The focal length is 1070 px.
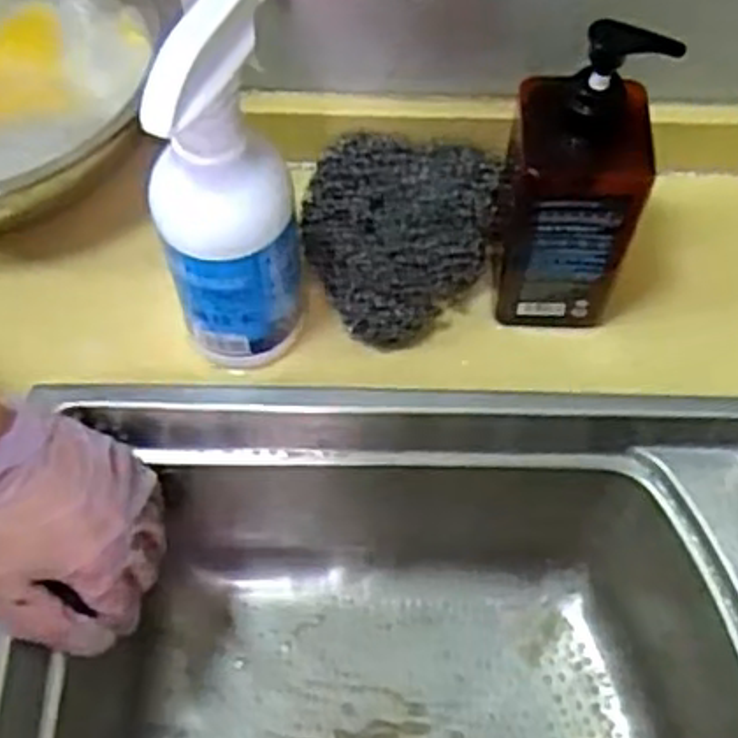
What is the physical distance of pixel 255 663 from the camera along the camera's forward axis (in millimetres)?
726

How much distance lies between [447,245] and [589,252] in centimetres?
9.3

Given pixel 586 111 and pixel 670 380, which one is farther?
pixel 670 380

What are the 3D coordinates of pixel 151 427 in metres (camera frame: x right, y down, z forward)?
(-0.117, 0.031, 0.593)

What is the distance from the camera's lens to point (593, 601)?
73.0 cm

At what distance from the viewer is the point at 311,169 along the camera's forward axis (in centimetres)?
62.9

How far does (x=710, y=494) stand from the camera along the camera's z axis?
0.590 m

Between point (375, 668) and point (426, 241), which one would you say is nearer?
point (426, 241)

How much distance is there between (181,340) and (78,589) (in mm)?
146

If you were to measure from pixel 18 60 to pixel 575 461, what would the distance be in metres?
0.417

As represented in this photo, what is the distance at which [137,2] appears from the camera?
67.0 cm

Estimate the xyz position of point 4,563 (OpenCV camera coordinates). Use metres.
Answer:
(-0.173, 0.092, 0.527)

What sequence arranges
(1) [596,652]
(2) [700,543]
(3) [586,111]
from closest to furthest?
1. (3) [586,111]
2. (2) [700,543]
3. (1) [596,652]

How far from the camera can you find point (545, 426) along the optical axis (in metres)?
0.591

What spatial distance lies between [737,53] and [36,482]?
44.4 cm

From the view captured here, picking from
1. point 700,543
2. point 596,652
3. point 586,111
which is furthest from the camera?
point 596,652

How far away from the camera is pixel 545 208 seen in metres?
0.517

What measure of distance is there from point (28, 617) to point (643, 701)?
404mm

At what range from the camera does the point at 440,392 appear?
0.594m

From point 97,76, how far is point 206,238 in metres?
0.212

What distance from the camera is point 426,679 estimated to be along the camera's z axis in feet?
2.390

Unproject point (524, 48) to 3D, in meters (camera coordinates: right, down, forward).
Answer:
(0.089, -0.183, 0.597)
